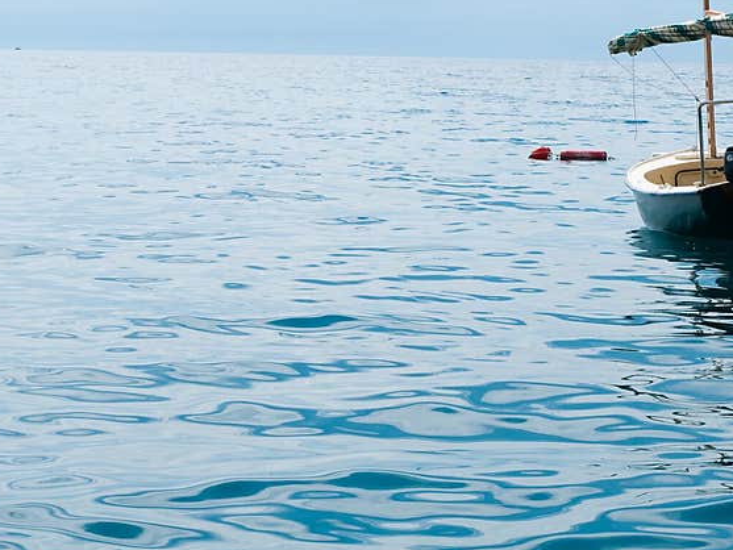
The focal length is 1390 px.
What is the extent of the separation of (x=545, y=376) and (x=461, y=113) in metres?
59.2

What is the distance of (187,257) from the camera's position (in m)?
19.3

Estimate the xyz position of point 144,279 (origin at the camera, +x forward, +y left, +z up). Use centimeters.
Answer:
(1705, 270, -6)

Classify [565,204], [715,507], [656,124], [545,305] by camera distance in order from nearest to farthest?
[715,507] < [545,305] < [565,204] < [656,124]

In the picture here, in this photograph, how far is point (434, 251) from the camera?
20.1 m

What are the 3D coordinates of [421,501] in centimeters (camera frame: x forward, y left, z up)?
(835, -33, -137)

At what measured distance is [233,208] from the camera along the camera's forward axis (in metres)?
26.1

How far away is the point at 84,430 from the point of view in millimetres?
9939

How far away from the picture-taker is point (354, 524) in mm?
7939

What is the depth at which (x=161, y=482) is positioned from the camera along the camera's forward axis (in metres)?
8.72

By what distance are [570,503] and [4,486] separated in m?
3.46

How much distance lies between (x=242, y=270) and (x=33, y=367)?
6.11 m

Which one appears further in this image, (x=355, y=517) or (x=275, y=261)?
(x=275, y=261)

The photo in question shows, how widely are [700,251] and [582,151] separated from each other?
69.6 feet

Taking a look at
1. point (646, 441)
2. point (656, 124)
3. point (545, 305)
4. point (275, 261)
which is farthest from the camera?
point (656, 124)

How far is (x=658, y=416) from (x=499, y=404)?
1.24 meters

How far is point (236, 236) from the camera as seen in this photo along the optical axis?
2166 centimetres

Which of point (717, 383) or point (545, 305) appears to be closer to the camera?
point (717, 383)

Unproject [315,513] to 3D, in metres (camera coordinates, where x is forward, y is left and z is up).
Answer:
(8.13, 0.30, -1.40)

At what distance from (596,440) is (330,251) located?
10652 mm

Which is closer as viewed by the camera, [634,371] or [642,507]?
[642,507]

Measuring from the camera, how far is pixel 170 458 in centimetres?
927

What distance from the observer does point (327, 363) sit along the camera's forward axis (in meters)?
12.2
